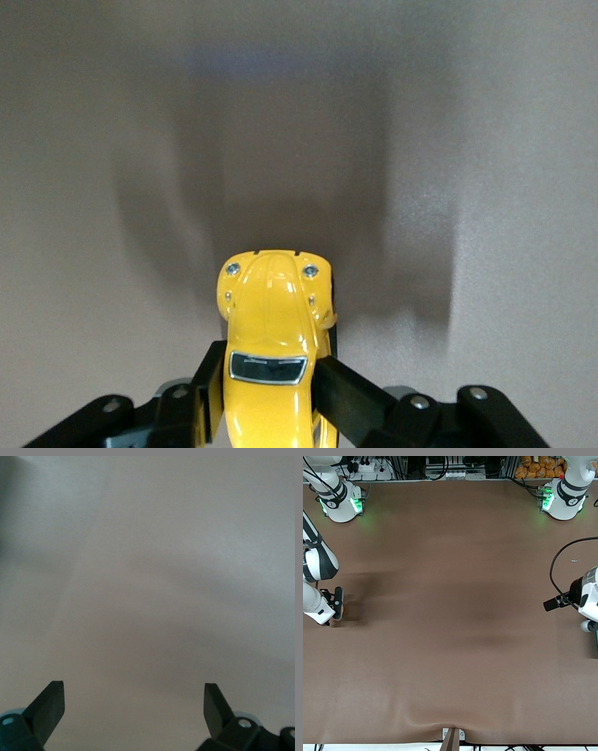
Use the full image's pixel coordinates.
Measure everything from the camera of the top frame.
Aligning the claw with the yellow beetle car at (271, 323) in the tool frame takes 0.0in left and 1.1in up.
